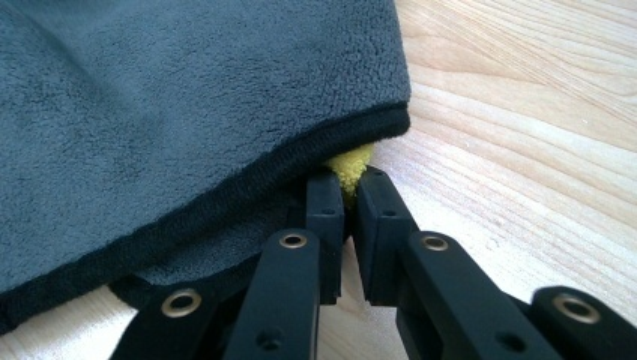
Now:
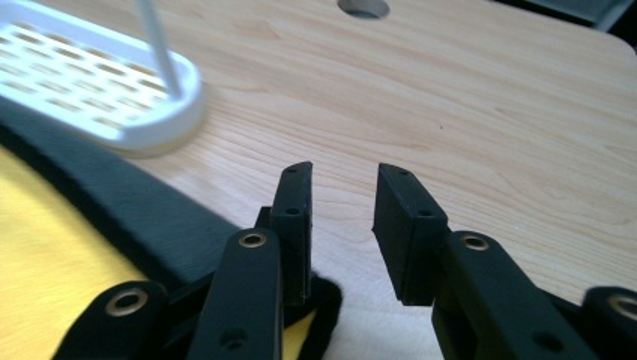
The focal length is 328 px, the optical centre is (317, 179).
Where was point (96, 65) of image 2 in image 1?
out of view
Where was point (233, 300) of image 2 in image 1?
on the gripper
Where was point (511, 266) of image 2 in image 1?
on the gripper
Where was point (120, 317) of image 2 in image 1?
on the gripper
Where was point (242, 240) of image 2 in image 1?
on the gripper
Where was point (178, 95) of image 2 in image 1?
out of view
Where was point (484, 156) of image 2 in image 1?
out of view
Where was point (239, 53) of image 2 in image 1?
out of view
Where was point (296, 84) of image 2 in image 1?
out of view
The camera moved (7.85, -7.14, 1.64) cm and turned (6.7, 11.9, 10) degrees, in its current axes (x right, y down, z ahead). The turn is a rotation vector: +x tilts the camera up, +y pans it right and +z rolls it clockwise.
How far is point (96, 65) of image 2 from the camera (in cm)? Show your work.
Same point in image 1: out of view, so can't triangulate
Estimated depth ≈ 19.8 cm
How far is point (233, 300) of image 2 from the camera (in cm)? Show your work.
Same point in image 1: it moves with the camera, so can't triangulate
Estimated depth ≈ 5.3 cm
